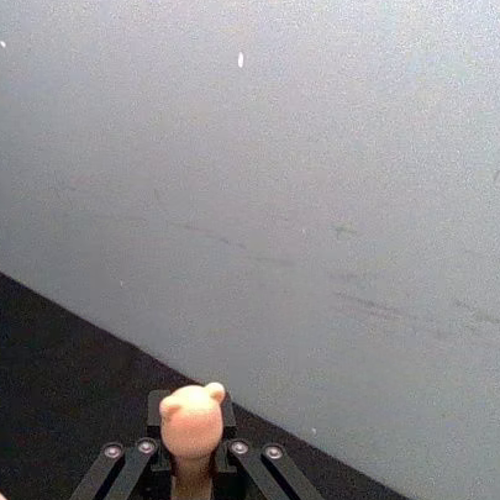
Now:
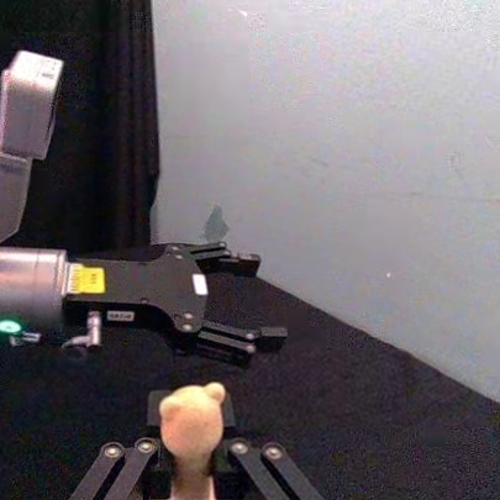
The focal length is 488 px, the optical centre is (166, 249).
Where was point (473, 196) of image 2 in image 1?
[168, 222]
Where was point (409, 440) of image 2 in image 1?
[114, 416]
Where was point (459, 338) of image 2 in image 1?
[167, 332]
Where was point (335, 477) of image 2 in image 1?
[47, 454]
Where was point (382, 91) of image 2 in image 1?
[107, 132]
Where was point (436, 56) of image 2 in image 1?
[140, 110]
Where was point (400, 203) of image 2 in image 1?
[124, 224]
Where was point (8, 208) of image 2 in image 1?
out of view
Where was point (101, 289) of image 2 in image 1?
out of view
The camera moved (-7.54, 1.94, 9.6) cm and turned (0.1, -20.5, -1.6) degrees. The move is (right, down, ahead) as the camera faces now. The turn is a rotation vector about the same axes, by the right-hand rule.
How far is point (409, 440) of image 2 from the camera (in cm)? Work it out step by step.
Same point in image 1: (114, 416)
Lens distortion: small
Corrected for the turn = (114, 416) rotated by (-0.1, 20.5, 1.6) degrees = (287, 422)
Disparity in x = 287 - 409 = -122 px
Pixels from centre = 287 - 166 = 121 px
Depth = (focal length · move right - pixels from centre · move ahead) / disparity = (488 · (-7.54) - 121 · 9.6) / (-122) = (-3679.52 - 1161.6) / (-122) = -4841.12 / (-122) = 39.7 cm
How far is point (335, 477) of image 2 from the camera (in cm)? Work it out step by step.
Same point in image 1: (47, 454)
Lens distortion: small
Corrected for the turn = (47, 454) rotated by (-0.1, 20.5, 1.6) degrees = (219, 449)
Disparity in x = 219 - 335 = -116 px
Pixels from centre = 219 - 166 = 53 px
Depth = (focal length · move right - pixels from centre · move ahead) / disparity = (488 · (-7.54) - 53 · 9.6) / (-116) = (-3679.52 - 508.8) / (-116) = -4188.32 / (-116) = 36.1 cm
